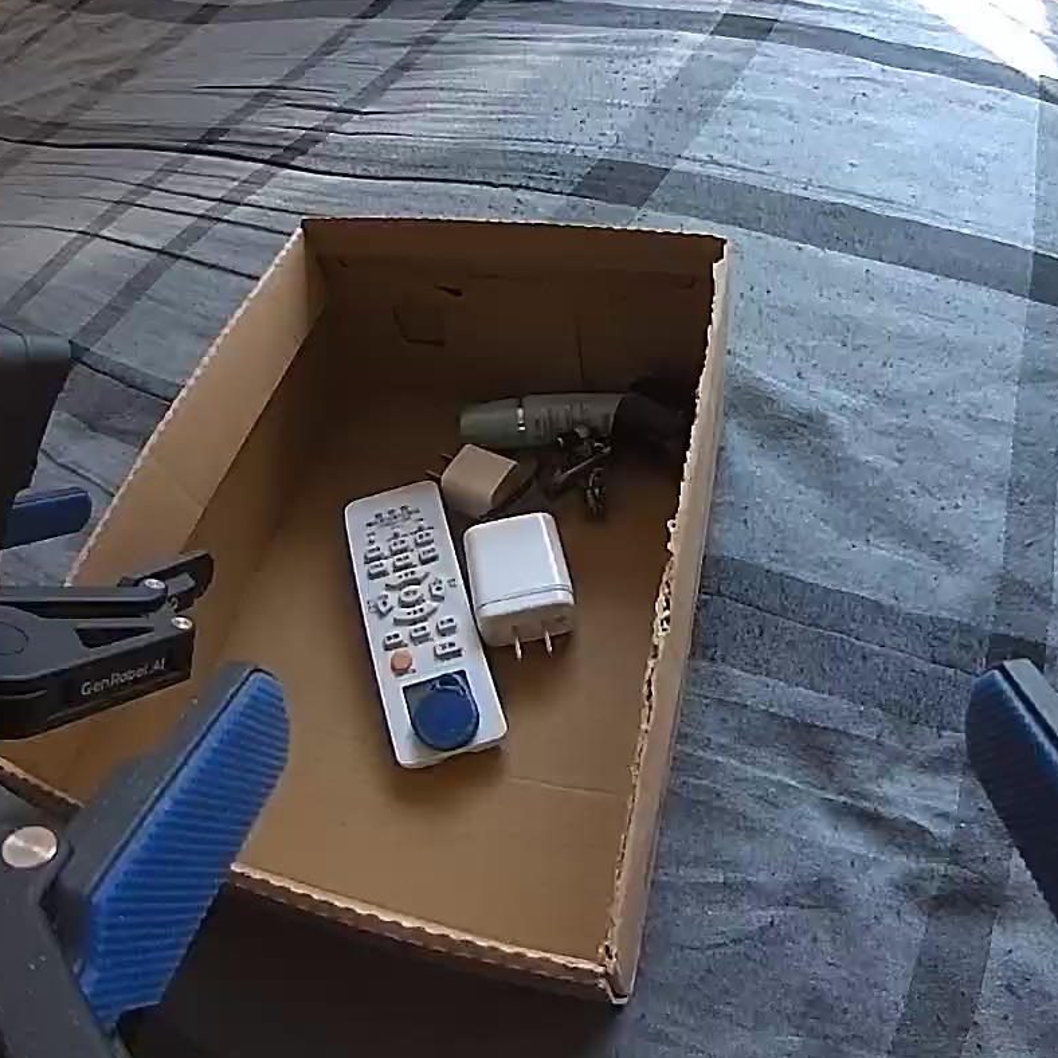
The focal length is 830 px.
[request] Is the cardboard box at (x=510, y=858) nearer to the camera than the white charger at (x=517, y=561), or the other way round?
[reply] The cardboard box.
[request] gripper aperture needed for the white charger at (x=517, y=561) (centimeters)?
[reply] 4.3 centimeters.
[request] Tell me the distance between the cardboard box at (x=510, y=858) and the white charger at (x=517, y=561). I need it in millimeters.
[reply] 125 millimeters.
